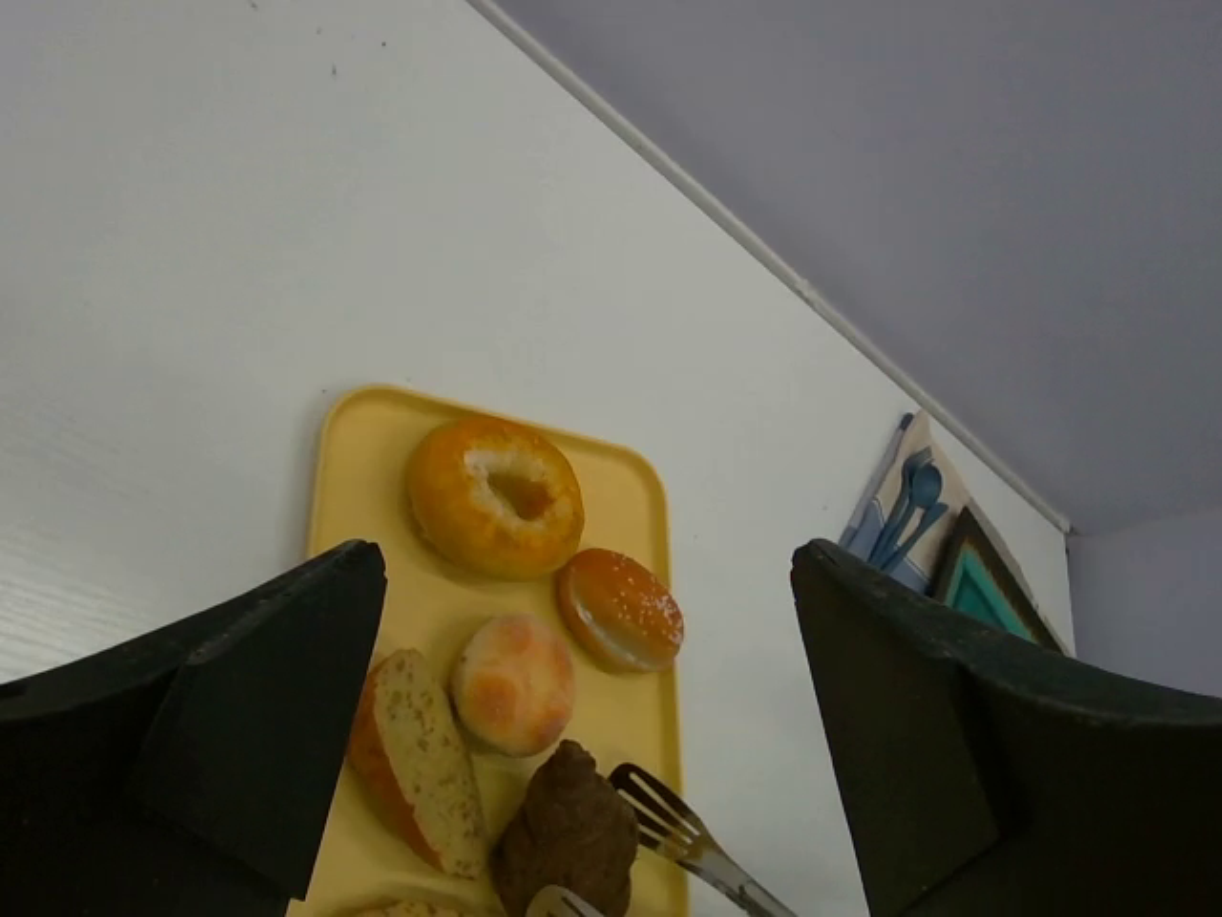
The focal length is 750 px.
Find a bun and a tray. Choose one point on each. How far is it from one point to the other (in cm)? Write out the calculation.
Bun: pixel (617, 610), depth ≈ 40.0 cm
Tray: pixel (625, 717), depth ≈ 42.5 cm
Difference across the image ≈ 6.6 cm
Depth difference = 42.5 - 40.0 = 2.5 cm
Distance = √(difference across the image² + depth difference²) = √(6.6² + 2.5²) = 7.1 cm
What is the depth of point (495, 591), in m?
0.392
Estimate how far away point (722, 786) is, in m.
0.460
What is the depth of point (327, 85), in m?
0.422
